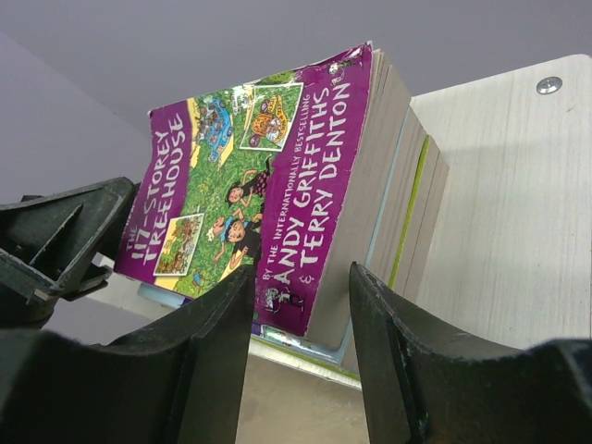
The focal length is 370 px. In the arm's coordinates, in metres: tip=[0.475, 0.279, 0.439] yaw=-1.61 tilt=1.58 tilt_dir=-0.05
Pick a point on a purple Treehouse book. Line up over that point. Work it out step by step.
Purple Treehouse book: at (250, 170)
Where the gripper would land: (299, 271)
Offset right in the picture ≈ -0.021 m
Offset up in the picture ≈ 0.063 m
Picture right, in the arm's axes = (cos(yaw), sin(yaw)) = (cos(-1.61), sin(-1.61)) = (-0.039, -0.999)
Picture up, in the arm's axes = (-sin(yaw), cos(yaw)) = (0.999, -0.039)
Move = offset right × picture right + offset up × picture up = -0.021 × (-0.039, -0.999) + 0.063 × (0.999, -0.039) = (0.064, 0.019) m
Goal = tip + move = (0.475, 0.279) + (0.064, 0.019) = (0.539, 0.298) m
Distance to move = √(0.064² + 0.019²) = 0.067 m
Lined up already (within 0.02 m)? 0.067 ≥ 0.02, so no
